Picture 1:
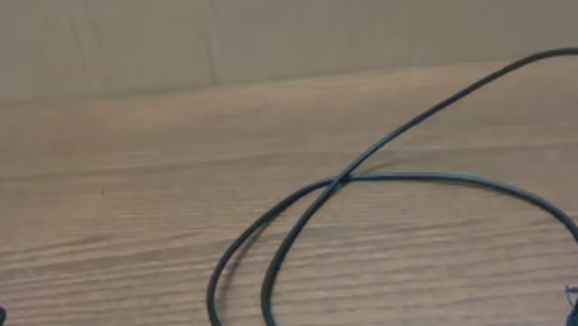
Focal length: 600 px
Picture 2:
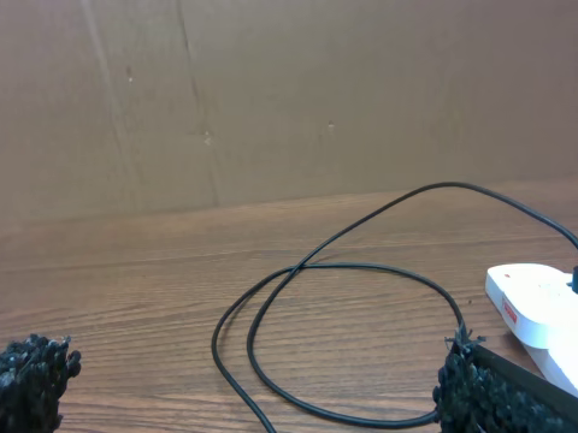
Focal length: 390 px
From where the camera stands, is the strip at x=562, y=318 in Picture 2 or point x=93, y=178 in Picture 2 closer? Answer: The strip at x=562, y=318 in Picture 2, it seems.
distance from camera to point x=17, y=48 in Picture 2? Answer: 57 cm from the camera.
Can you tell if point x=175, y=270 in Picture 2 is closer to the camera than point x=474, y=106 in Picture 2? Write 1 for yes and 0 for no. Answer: 1
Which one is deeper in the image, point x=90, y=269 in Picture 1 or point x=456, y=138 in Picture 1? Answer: Point x=456, y=138 in Picture 1 sits farther back.
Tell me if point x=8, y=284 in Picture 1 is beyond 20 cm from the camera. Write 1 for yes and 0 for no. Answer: 1
